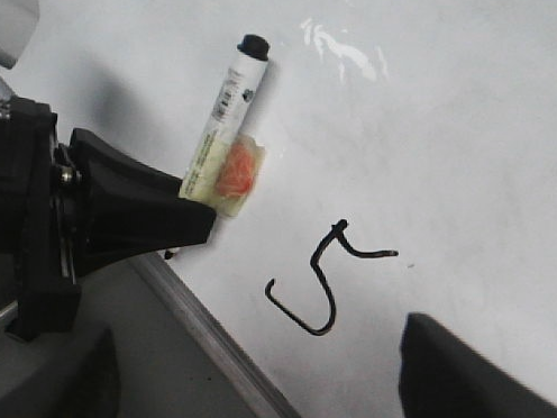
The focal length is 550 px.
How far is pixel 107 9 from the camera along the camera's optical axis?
351 mm

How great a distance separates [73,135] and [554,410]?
0.234m

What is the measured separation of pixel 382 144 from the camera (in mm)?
243

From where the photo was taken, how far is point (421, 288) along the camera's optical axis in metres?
0.237

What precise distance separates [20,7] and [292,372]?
0.668 feet

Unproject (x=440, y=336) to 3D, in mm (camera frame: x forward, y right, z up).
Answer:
(103, 30, -24)

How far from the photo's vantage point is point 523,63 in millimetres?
207

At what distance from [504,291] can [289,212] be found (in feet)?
0.345

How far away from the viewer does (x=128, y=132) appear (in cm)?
34.6

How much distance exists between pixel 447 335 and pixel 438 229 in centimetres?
13.4

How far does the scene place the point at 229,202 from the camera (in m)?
0.293

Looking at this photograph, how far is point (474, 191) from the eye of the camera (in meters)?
0.221

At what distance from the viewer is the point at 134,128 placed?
342 mm

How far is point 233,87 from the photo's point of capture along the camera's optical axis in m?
0.261

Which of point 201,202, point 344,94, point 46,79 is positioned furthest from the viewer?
point 46,79

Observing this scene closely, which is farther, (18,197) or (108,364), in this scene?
(18,197)

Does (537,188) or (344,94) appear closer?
(537,188)

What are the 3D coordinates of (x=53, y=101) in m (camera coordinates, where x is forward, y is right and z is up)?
(0.395, -0.163, 0.078)

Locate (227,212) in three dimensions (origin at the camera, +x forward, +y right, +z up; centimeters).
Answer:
(29.7, -2.8, -0.2)

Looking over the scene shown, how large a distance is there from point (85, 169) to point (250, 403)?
14.9 cm

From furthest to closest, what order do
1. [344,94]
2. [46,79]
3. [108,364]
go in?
[46,79], [344,94], [108,364]

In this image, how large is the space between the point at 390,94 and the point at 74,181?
14.2 centimetres

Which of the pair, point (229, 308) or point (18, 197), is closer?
point (18, 197)
